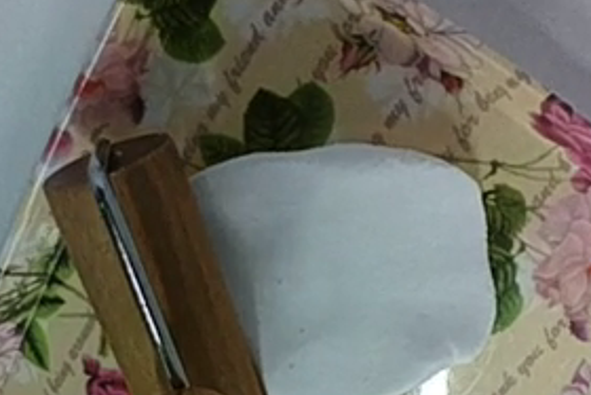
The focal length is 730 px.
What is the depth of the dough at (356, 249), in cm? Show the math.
Actual size ~ 6.1 cm
Edges: (323, 149), (404, 391)
Size in the image = sqrt((404 - 323)**2 + (391 - 149)**2) = 255 px
Distance from the camera = focal length * actual size / size in the image = 730 * 6.1 / 255 = 17.5 cm
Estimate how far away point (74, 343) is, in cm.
20.9
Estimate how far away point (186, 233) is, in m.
0.150
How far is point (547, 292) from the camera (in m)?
0.167
